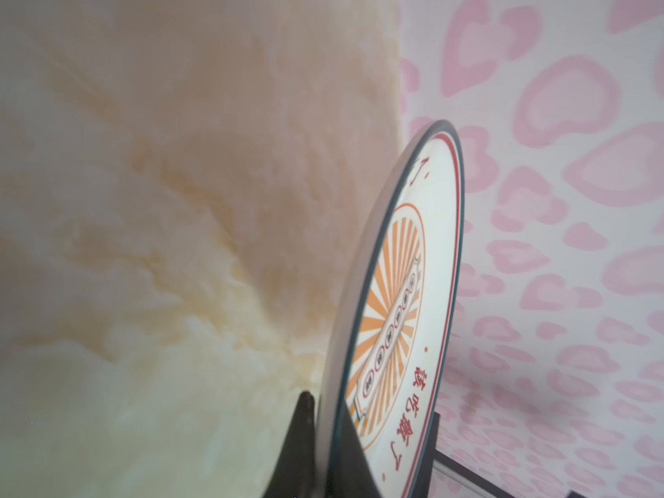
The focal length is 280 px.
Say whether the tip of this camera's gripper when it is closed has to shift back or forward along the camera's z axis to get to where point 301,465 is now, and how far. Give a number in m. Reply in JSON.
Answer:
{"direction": "back", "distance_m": 0.031}

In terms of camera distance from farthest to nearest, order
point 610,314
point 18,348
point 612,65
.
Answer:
point 610,314 → point 612,65 → point 18,348

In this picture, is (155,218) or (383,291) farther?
(383,291)

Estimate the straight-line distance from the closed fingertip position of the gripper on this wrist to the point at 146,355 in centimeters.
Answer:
6.4

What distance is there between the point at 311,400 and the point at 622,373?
516 millimetres

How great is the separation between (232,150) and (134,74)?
40 mm

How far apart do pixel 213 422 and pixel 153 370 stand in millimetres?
48

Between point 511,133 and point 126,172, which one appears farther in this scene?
point 511,133

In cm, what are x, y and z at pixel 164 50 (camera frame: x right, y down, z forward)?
(-5.3, -5.9, 8.6)

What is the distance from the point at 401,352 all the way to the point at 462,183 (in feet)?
0.366

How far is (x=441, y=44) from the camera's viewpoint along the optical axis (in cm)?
26.6

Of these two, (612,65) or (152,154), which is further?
(612,65)

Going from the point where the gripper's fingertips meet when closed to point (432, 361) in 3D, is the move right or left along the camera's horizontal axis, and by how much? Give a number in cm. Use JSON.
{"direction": "right", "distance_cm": 8.5}

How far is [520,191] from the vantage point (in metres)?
0.313

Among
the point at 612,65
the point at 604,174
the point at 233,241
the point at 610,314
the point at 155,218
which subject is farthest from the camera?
the point at 610,314

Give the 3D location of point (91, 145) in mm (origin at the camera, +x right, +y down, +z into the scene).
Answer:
(-68, -27, 75)

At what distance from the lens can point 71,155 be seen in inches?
2.82

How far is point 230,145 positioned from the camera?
0.370 feet

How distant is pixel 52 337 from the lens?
75 mm

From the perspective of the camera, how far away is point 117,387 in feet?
0.302

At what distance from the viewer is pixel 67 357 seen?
78 millimetres

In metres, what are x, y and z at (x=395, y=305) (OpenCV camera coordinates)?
(0.035, 0.030, 0.158)

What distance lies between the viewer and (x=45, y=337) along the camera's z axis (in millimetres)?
73

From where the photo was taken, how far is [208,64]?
3.90 inches

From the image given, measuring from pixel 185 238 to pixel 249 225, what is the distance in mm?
32

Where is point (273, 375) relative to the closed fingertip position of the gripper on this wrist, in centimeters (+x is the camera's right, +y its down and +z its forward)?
(-3.1, 2.1, 7.4)

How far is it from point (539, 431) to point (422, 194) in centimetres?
65.3
